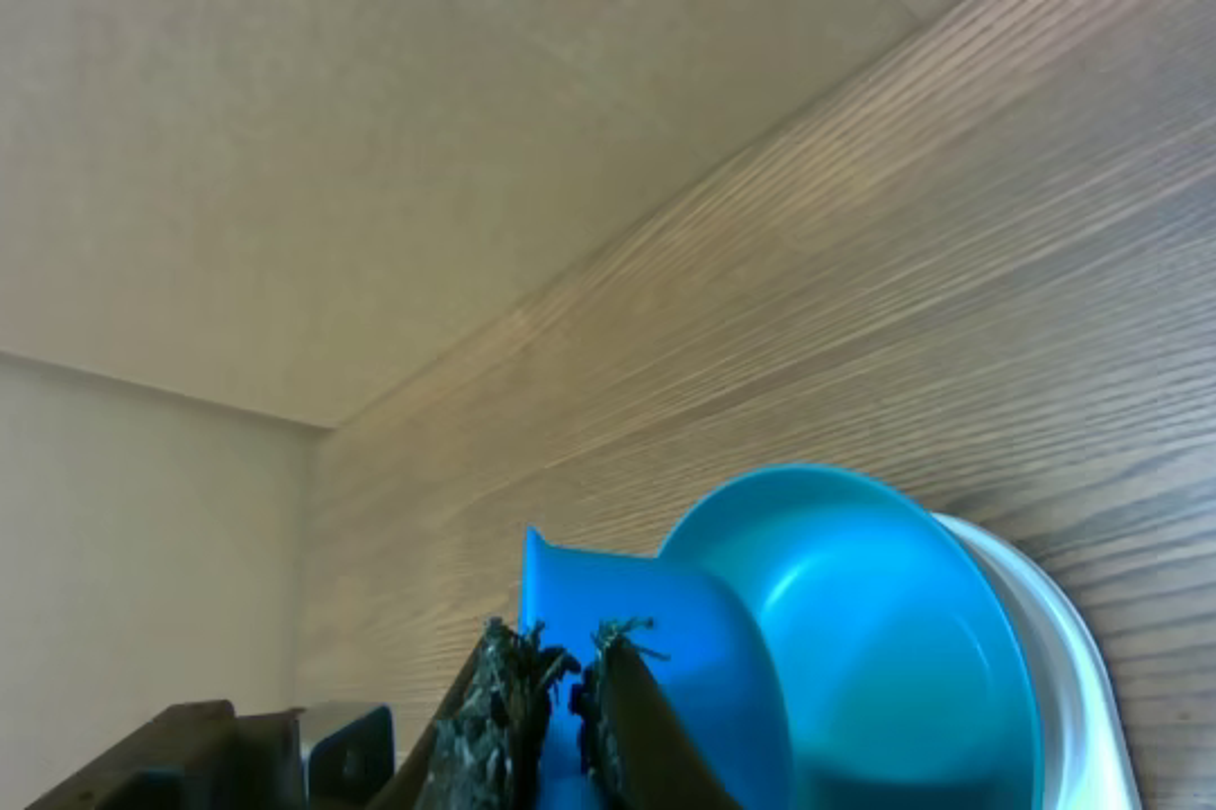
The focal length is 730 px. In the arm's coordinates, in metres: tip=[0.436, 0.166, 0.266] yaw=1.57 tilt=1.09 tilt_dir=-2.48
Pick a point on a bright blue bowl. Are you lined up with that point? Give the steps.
Bright blue bowl: pixel (863, 592)
Where the gripper would land if lowered straight down: (1154, 668)
Gap right in the picture ≈ -0.085 m
Gap up in the picture ≈ 0.029 m
Picture right, in the arm's axes = (cos(yaw), sin(yaw)) = (cos(1.57), sin(1.57)) = (0.001, 1.000)
Picture up, in the arm's axes = (-sin(yaw), cos(yaw)) = (-1.000, 0.001)
Move = gap right × picture right + gap up × picture up = -0.085 × (0.001, 1.000) + 0.029 × (-1.000, 0.001) = (-0.029, -0.085) m
Goal = tip + move = (0.436, 0.166) + (-0.029, -0.085) = (0.407, 0.081) m
Length of the move = √((-0.029)² + (-0.085)²) = 0.090 m
Lined up (within 0.02 m)? 0.090 ≥ 0.02, so no
